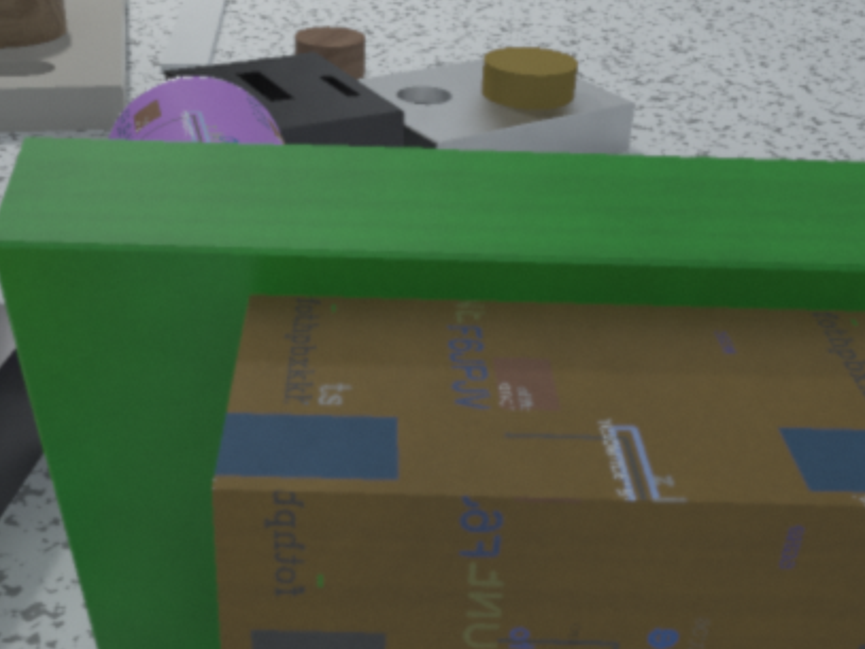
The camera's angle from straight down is 61°.
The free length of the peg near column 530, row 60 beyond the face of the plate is 1.3 centimetres.
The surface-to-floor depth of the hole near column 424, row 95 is 0.6 centimetres.
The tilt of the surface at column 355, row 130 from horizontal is 89°.
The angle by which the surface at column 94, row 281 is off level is 76°.
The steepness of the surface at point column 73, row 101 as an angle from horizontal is 90°.
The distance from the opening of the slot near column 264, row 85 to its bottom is 0.7 centimetres.
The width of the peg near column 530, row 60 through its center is 3.4 centimetres.
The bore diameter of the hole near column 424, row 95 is 2.1 centimetres.
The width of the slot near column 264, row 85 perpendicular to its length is 0.9 centimetres.
